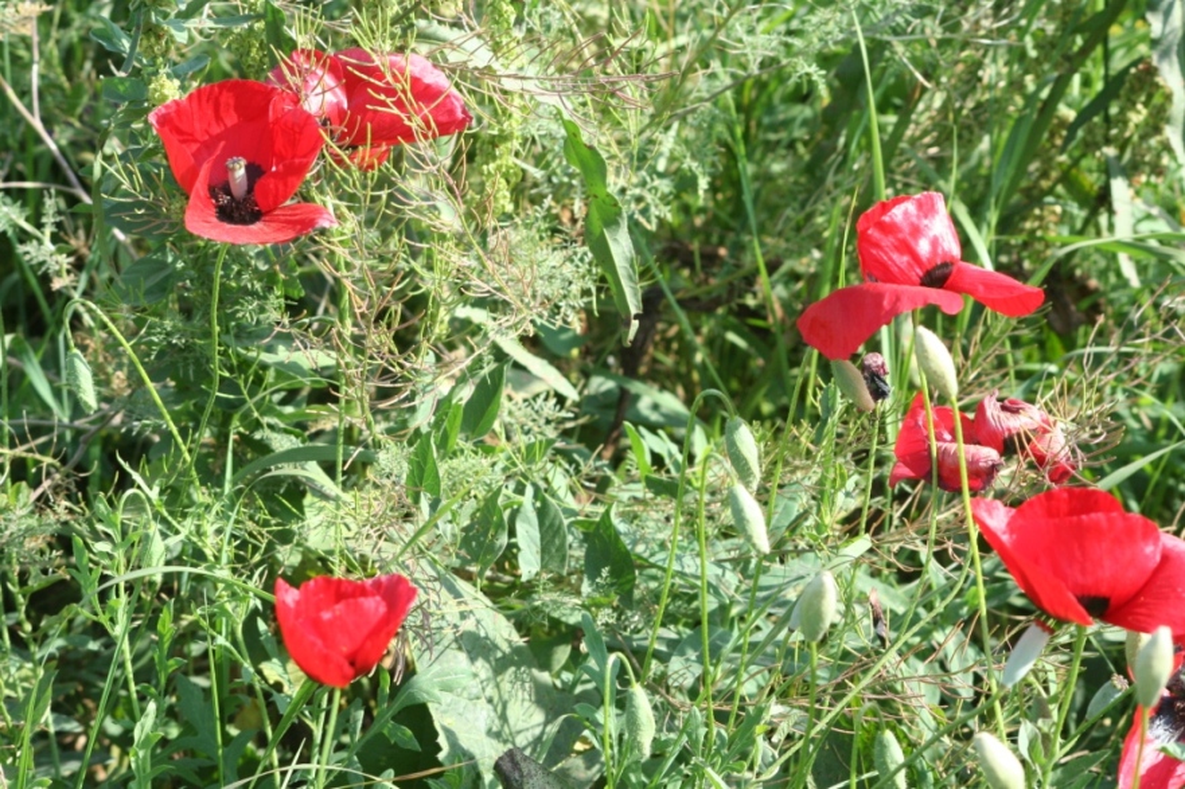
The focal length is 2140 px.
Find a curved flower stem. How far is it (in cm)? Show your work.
Pixel: (978, 570)
Opposite edges: (957, 401), (1002, 739)
Size in pixels = √((1002 - 957)² + (739 - 401)²) = 341 px
Physical size ≈ 9.6 cm
Depth = focal length · physical size / size in pixels = 2140 · 9.6 / 341 = 60.2 cm
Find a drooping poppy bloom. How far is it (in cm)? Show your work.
Pixel: (908, 276)
Opposite edges: (798, 319), (1040, 289)
Size in pixels = √((1040 - 798)² + (319 - 289)²) = 244 px
Physical size ≈ 7.4 cm
Depth = focal length · physical size / size in pixels = 2140 · 7.4 / 244 = 64.9 cm
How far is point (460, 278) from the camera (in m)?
0.771
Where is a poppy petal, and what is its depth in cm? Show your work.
Pixel: (864, 313)
Opposite edges: (800, 332), (957, 295)
Size in pixels = √((957 - 800)² + (332 - 295)²) = 161 px
Physical size ≈ 4.7 cm
Depth = focal length · physical size / size in pixels = 2140 · 4.7 / 161 = 62.5 cm
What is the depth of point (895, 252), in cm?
65.4
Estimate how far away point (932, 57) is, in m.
0.986
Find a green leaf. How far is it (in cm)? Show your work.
Pixel: (607, 229)
Opposite edges: (569, 121), (631, 342)
Size in pixels = √((631 - 569)² + (342 - 121)²) = 230 px
Physical size ≈ 8.1 cm
Depth = focal length · physical size / size in pixels = 2140 · 8.1 / 230 = 75.4 cm
